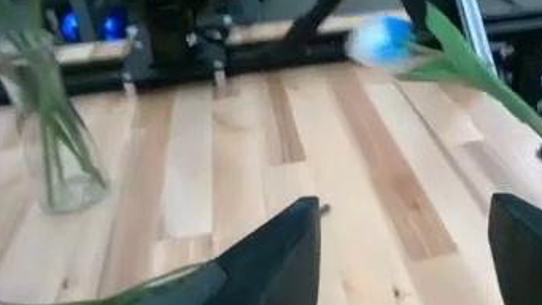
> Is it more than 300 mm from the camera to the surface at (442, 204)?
yes
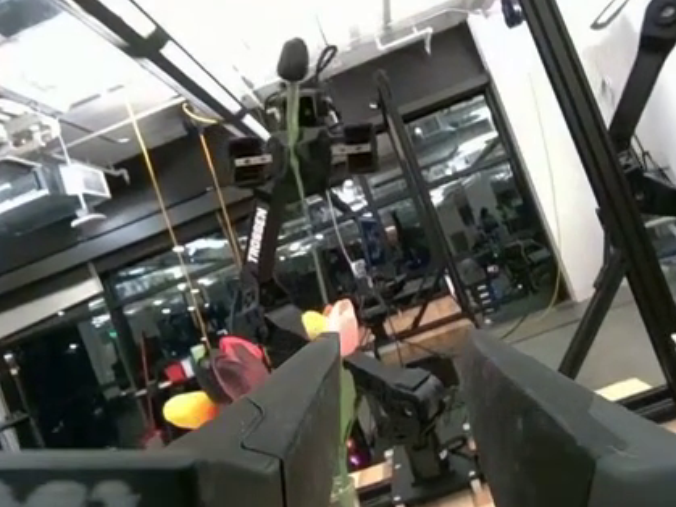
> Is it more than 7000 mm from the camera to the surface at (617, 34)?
no
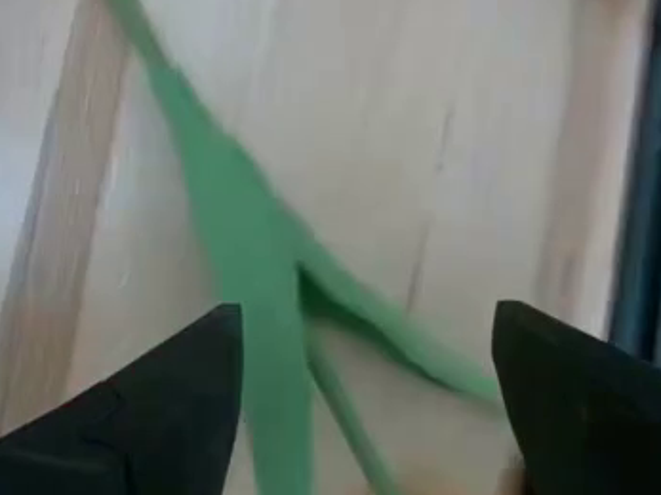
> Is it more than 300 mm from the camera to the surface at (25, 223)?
no
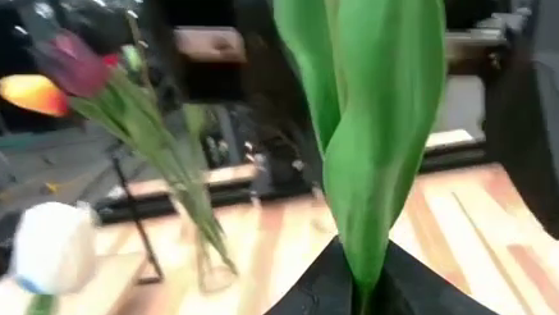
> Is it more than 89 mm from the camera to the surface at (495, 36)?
yes
